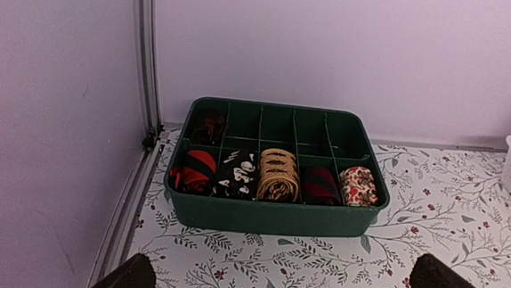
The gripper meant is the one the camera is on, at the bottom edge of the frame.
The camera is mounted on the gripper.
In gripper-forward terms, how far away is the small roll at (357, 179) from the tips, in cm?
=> 28.1cm forward.
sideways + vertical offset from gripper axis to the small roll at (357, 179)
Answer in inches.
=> Move the gripper 4.2in to the right and 6.6in down.
